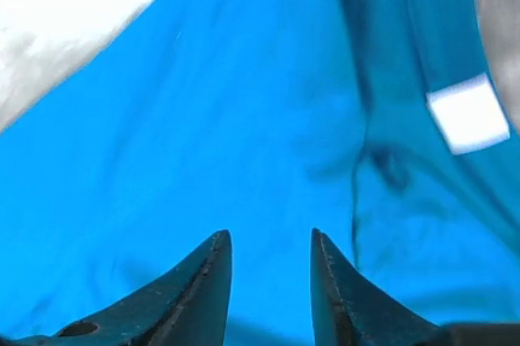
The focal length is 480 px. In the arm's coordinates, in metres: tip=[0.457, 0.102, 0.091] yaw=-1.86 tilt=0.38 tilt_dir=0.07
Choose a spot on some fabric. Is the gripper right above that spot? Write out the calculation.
Fabric: at (256, 107)
Spot straight below the gripper: (298, 148)
Offset right in the picture ≈ -0.018 m
Offset up in the picture ≈ 0.019 m
Picture right, in the arm's axes = (cos(yaw), sin(yaw)) = (cos(-1.86), sin(-1.86)) = (-0.285, -0.958)
Picture up, in the arm's axes = (-sin(yaw), cos(yaw)) = (0.958, -0.285)
Move = offset right · picture right + offset up · picture up = -0.018 · (-0.285, -0.958) + 0.019 · (0.958, -0.285) = (0.023, 0.012) m
New position = tip + move = (0.457, 0.102) + (0.023, 0.012) = (0.480, 0.114) m
Distance to move = √(0.023² + 0.012²) = 0.026 m
Lined up (within 0.02 m)? 0.026 ≥ 0.02, so no
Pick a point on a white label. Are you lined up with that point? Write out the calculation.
White label: at (467, 113)
Spot straight below the gripper: (298, 148)
Offset right in the picture ≈ 0.068 m
Offset up in the picture ≈ 0.019 m
Picture right, in the arm's axes = (cos(yaw), sin(yaw)) = (cos(-1.86), sin(-1.86)) = (-0.285, -0.958)
Picture up, in the arm's axes = (-sin(yaw), cos(yaw)) = (0.958, -0.285)
Move = offset right · picture right + offset up · picture up = 0.068 · (-0.285, -0.958) + 0.019 · (0.958, -0.285) = (-0.001, -0.071) m
New position = tip + move = (0.457, 0.102) + (-0.001, -0.071) = (0.456, 0.031) m
Distance to move = √((-0.001)² + (-0.071)²) = 0.071 m
Lined up (within 0.02 m)? 0.071 ≥ 0.02, so no
